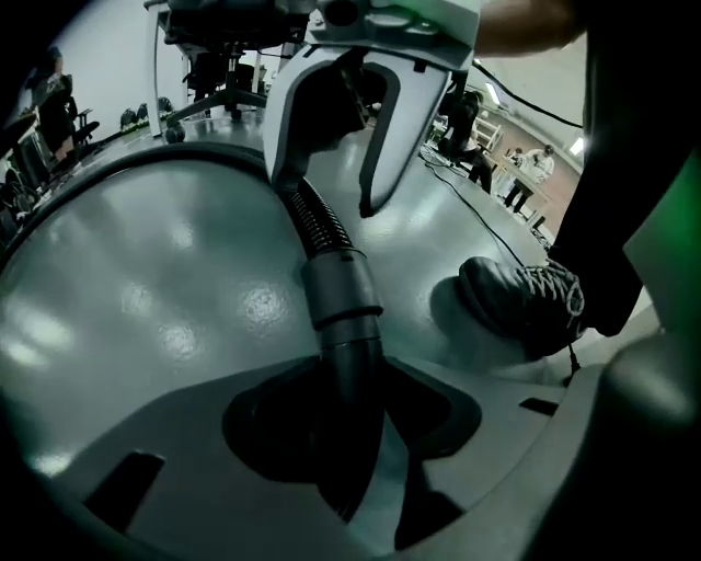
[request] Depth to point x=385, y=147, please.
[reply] 6.5cm
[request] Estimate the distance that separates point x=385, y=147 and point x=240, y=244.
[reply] 14.4cm
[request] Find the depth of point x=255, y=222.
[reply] 15.9cm
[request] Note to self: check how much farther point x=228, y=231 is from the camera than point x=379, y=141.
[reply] 7.9cm
